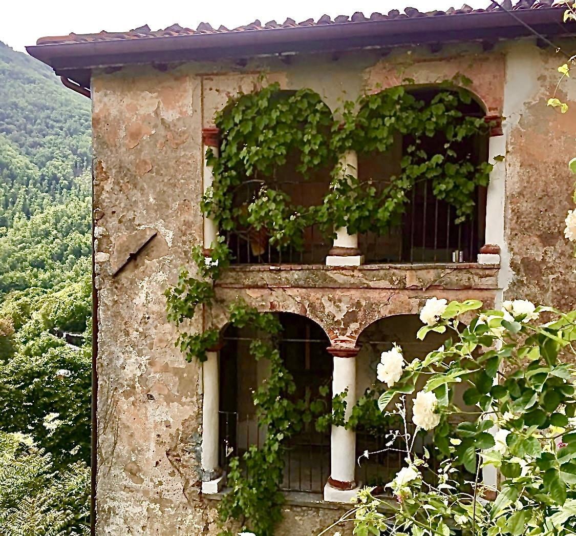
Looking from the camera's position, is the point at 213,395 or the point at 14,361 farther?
the point at 14,361

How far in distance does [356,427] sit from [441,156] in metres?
3.21

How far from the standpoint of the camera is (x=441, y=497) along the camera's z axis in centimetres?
309

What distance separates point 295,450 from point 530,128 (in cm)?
543

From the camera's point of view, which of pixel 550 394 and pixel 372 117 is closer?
pixel 550 394

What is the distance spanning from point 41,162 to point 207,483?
6067cm

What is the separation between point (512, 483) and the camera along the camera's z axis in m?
2.16

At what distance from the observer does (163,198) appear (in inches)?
256

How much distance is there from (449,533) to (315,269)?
3740 millimetres

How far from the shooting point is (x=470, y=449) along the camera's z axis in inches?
85.1

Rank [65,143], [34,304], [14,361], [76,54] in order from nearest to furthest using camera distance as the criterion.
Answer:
[76,54] < [14,361] < [34,304] < [65,143]

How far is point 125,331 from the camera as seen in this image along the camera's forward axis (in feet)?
22.0

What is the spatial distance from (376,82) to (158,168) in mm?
2669

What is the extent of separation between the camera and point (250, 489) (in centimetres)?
627

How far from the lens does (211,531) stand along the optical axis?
6598 millimetres

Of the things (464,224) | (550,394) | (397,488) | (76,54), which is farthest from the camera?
(464,224)

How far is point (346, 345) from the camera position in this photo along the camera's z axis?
20.5 ft

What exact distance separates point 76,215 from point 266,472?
47.9m

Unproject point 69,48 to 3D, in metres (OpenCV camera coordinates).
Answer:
(-2.38, -2.38, 5.98)

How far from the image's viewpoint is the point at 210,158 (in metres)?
6.27

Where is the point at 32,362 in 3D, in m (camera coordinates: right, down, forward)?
(-8.30, 3.05, 17.81)

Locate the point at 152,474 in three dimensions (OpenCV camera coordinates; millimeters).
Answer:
(-1646, 2516, 6691)

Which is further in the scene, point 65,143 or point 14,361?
point 65,143
